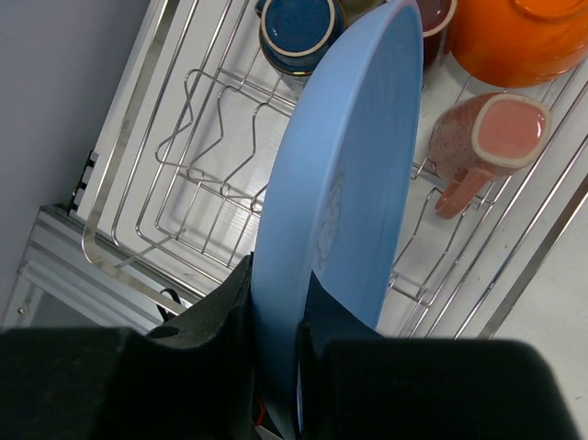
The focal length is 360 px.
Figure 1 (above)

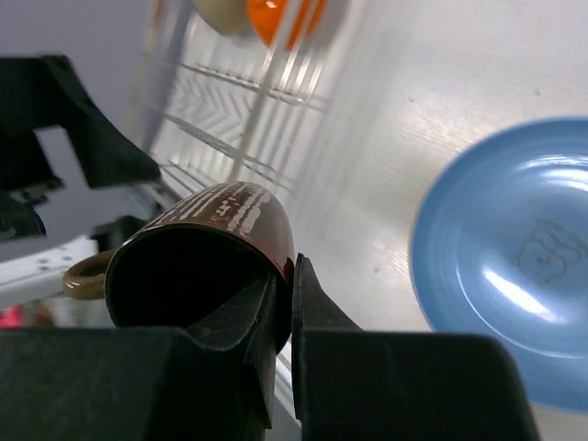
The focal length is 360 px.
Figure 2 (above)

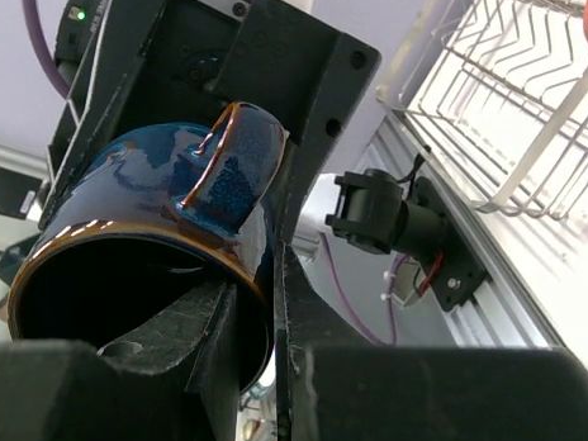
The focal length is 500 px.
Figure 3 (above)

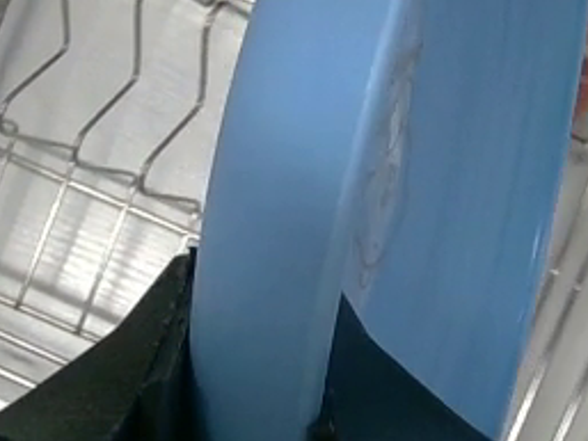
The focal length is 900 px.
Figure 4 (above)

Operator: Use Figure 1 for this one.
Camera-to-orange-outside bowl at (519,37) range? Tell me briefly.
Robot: 248 millimeters.
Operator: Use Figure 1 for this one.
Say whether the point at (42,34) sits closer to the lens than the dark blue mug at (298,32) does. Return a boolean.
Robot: False
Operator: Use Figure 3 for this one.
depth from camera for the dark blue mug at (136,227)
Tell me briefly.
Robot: About 109 millimeters.
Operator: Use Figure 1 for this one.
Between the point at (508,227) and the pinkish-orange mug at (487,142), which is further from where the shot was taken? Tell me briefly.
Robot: Farther: the point at (508,227)
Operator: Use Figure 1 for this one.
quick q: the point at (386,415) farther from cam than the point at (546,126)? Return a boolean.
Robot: False
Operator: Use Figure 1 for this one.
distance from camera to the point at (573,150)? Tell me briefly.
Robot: It's roughly 317 millimeters from the lens.
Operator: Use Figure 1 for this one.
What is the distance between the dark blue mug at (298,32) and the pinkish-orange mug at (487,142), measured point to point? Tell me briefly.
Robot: roughly 143 millimeters
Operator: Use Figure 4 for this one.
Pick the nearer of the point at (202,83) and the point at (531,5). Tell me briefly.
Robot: The point at (531,5) is closer.
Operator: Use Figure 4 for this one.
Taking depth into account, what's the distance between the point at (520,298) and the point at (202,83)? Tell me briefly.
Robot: Somewhere around 223 millimeters.
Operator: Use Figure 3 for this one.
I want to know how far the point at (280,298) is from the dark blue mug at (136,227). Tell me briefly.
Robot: ~36 millimeters
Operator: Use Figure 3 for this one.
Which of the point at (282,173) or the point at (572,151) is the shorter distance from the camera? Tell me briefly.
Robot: Going with the point at (282,173).
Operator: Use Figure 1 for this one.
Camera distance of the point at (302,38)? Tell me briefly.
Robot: That's 242 millimeters.
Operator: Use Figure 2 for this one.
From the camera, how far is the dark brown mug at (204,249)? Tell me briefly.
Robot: Estimated at 169 millimeters.
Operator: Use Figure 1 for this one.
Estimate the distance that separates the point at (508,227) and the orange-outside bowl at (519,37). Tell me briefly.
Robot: Roughly 166 millimeters.
